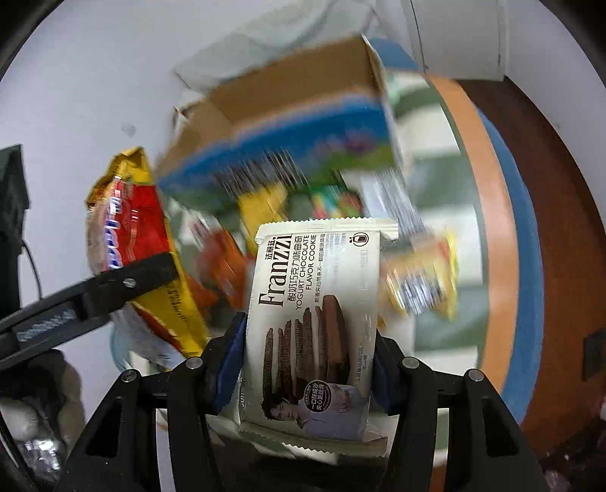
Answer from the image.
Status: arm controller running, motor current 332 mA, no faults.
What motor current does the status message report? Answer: 332 mA
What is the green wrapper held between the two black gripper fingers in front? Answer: The wrapper there is white, not green; it's a Franzzi cookie pack.
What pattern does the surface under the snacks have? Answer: It has a checked pattern of green and white squares.
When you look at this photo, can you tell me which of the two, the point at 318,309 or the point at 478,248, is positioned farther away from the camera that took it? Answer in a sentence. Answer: For the point at 318,309 versus the point at 478,248, the deeper object is the point at 478,248.
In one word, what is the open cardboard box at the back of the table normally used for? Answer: Storage
